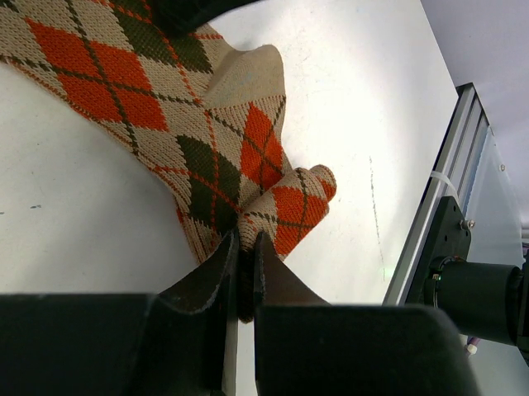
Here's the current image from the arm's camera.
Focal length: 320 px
Q1. If the camera had to face away from the aluminium rail at (x=447, y=173), which way would it rotate, left or right?
A1. left

Q2. If your gaze crosses the photo side to side and lands on the sock at (x=206, y=149) later than the aluminium rail at (x=447, y=173), which edge is it heading toward, right or left?
A2. left

Q3. If an editor dragged the two together until they overlapped, respecting occlusion by depth, which of the aluminium rail at (x=447, y=173) or the sock at (x=206, y=149) would get covered?
A3. the aluminium rail

Q4. Suppose scene points in front of the lens get negative z values. Which object's z is the maximum of the two, the aluminium rail at (x=447, y=173) or the sock at (x=206, y=149)?
A4. the sock

